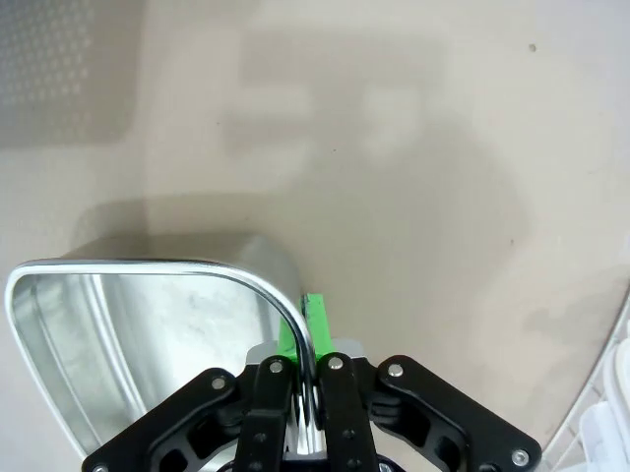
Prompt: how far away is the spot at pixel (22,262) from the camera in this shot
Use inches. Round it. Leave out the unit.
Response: 6

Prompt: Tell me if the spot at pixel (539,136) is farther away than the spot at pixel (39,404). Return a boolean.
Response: false

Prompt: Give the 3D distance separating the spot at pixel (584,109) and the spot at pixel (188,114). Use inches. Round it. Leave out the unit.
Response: 7

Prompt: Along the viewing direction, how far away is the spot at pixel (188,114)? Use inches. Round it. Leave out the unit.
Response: 5

